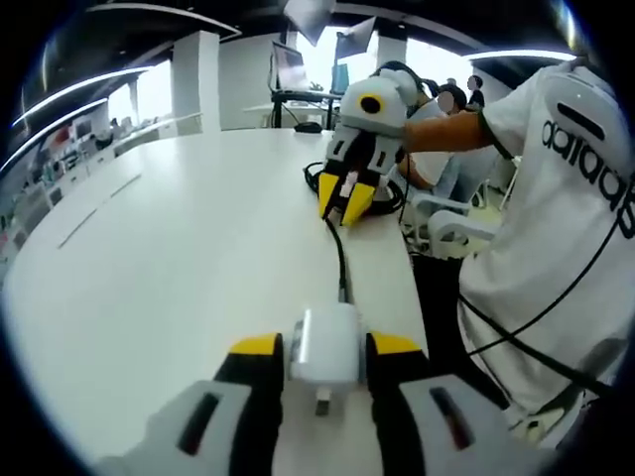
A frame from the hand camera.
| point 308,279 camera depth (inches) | 6.8 |
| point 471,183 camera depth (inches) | 27.3 |
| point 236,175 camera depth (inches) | 13.2 |
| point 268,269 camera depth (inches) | 7.0 |
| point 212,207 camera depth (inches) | 9.8 |
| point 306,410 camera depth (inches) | 3.6 |
